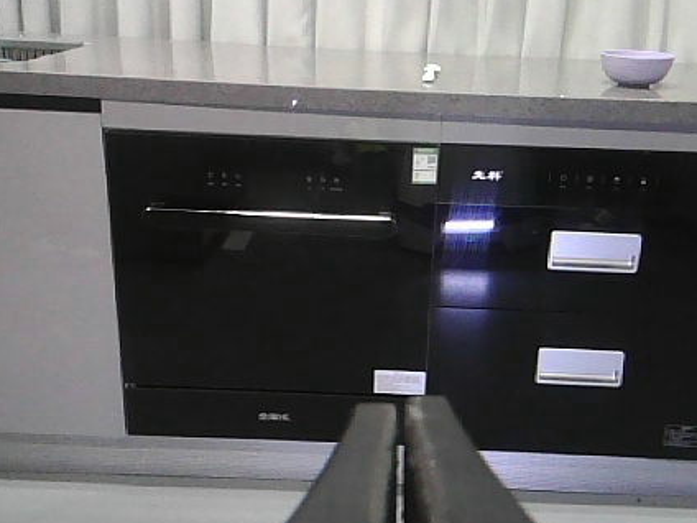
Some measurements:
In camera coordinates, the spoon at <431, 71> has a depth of 1.55 meters.
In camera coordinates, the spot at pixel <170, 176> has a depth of 1.46 meters.
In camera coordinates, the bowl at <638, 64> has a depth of 1.43 meters.
